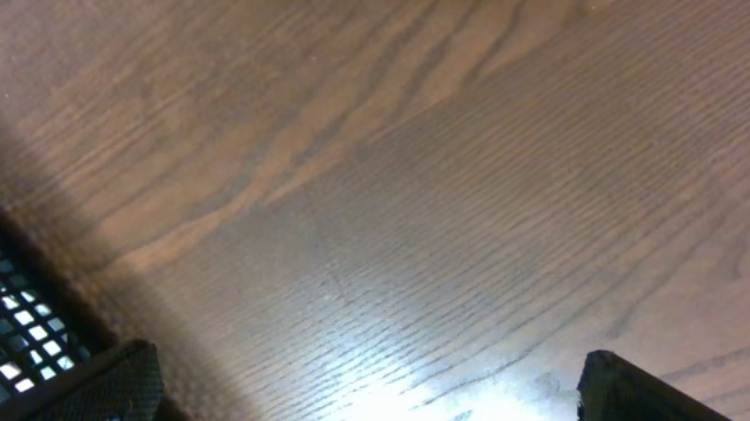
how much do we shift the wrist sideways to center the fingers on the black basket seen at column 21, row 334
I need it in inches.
Left: 7.9 in.
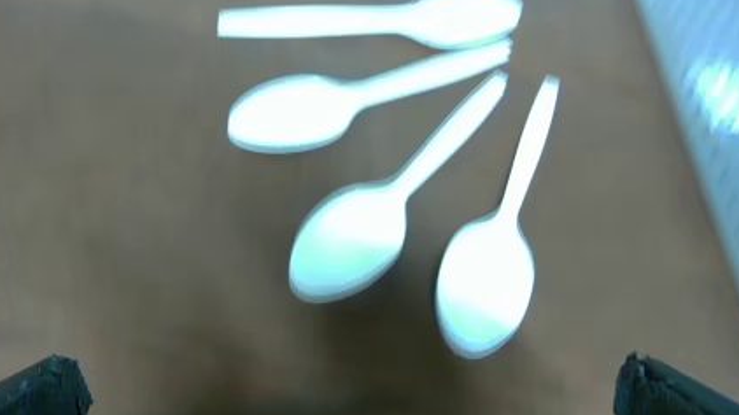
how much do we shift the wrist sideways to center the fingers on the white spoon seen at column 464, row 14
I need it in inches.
Right: 2.8 in.
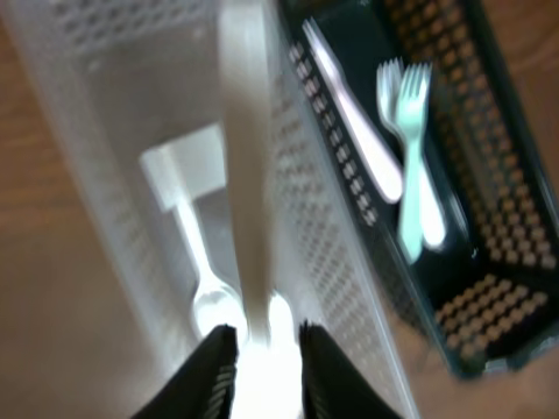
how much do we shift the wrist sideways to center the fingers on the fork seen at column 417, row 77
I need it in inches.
Right: 4.7 in.
